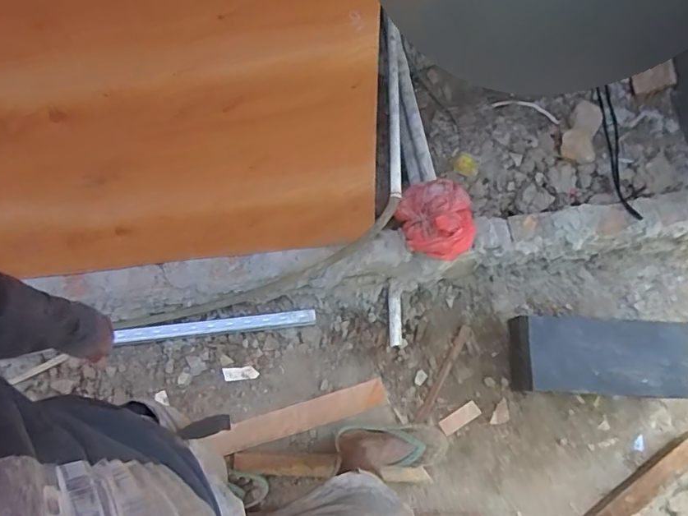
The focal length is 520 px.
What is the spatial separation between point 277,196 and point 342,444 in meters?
0.616

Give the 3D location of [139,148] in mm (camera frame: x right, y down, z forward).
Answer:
(-403, -216, 997)

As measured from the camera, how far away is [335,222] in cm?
122.8

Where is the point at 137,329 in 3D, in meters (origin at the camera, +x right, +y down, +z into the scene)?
(-0.565, 0.194, 1.385)

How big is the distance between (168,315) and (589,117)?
1299 mm

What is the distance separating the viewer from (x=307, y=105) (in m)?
0.960

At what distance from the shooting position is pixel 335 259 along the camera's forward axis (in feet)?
4.033

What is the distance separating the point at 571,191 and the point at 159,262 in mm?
1101

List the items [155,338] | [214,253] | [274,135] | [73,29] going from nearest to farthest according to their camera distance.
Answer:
[73,29], [274,135], [214,253], [155,338]

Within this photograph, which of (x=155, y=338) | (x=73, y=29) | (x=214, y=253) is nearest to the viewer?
(x=73, y=29)

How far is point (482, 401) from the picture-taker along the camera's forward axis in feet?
4.842

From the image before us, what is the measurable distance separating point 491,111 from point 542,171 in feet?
0.737

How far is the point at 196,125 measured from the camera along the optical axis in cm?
96.6

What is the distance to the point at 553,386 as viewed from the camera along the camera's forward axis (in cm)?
134.9

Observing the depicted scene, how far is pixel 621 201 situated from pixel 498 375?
57.5 centimetres

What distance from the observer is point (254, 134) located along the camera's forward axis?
100.2 cm

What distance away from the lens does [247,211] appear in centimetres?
116.6

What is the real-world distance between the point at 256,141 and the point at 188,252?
36.5cm

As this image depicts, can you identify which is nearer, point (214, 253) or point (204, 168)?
point (204, 168)

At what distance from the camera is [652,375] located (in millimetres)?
1370

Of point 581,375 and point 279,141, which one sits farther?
point 581,375

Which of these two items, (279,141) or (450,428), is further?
(450,428)

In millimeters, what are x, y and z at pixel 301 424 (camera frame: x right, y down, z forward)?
(-117, 450, 1389)
